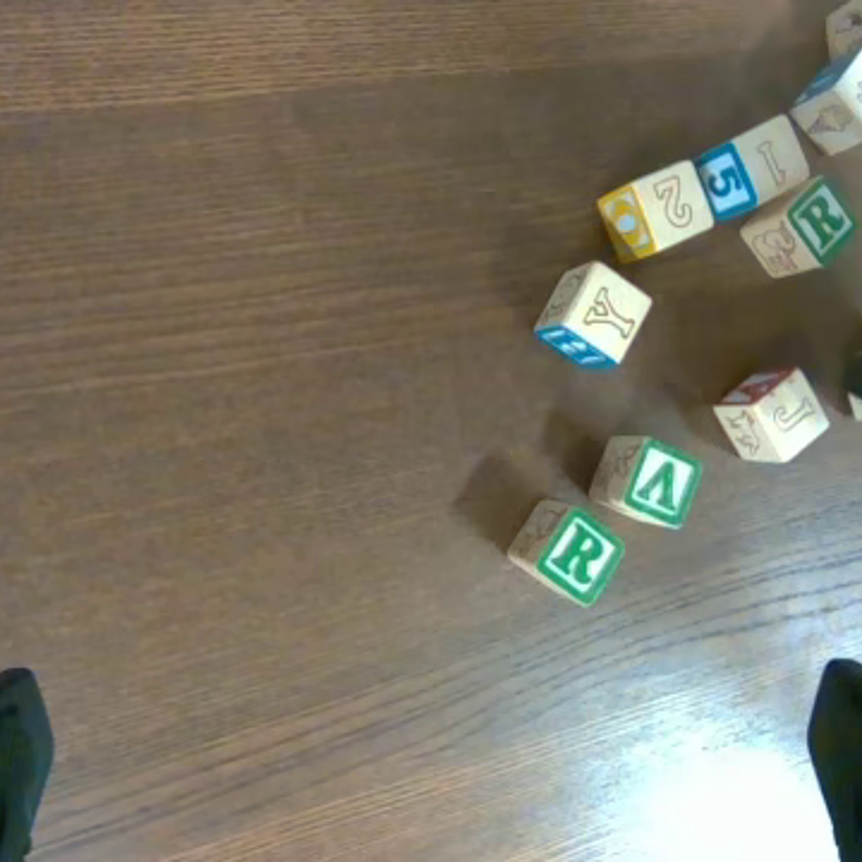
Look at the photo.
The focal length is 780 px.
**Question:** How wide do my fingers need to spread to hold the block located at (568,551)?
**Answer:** 40 mm.

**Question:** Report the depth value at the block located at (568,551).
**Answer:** 305 mm.

